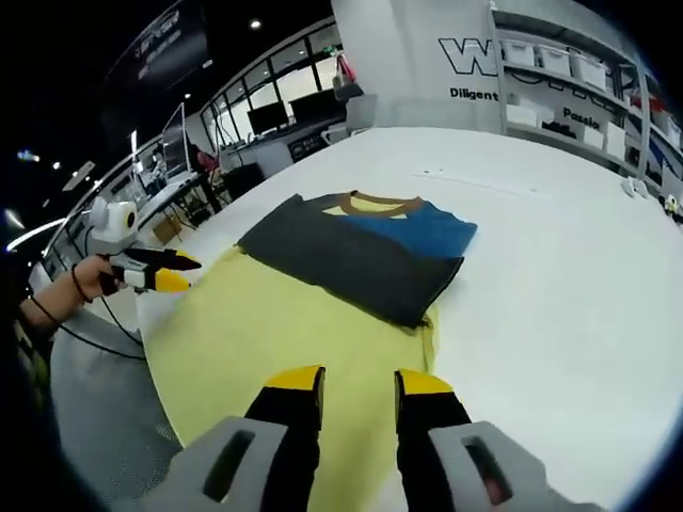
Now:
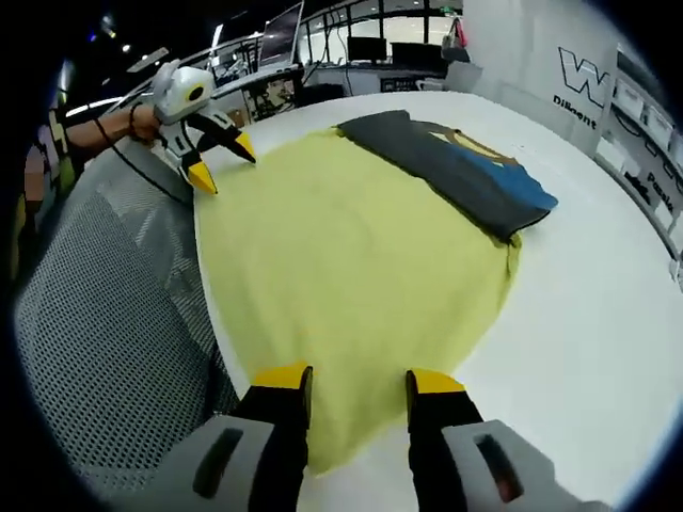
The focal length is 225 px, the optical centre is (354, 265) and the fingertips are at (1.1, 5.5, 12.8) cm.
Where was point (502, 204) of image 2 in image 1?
[408, 275]
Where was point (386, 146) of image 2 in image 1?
[283, 254]
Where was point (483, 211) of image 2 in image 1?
[387, 299]
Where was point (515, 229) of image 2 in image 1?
[427, 306]
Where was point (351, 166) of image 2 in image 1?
[255, 295]
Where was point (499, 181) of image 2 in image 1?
[404, 242]
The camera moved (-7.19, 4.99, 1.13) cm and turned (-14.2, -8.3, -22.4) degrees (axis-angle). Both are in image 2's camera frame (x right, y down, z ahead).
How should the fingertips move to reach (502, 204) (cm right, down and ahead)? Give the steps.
Match in image 1: (408, 275)
Lens distortion: too large to triangulate
Depth ~ 19.6 cm
Right of the camera ~ 15.7 cm
Down from the camera ~ -6.6 cm
From the fingertips = (right, down, depth) - fingertips = (15.7, -6.6, 19.6) - (1.1, 5.5, 12.8) = (14.6, -12.1, 6.8) cm
If I closed now, would that point be between the fingertips? no
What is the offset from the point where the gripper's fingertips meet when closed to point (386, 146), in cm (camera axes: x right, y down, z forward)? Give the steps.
Match in image 1: (283, 254)
Lens distortion: too large to triangulate
Depth ~ 27.6 cm
Right of the camera ~ 4.4 cm
Down from the camera ~ -16.4 cm
From the fingertips = (right, down, depth) - fingertips = (4.4, -16.4, 27.6) - (1.1, 5.5, 12.8) = (3.3, -21.9, 14.8) cm
If I closed now, would that point be between the fingertips? no
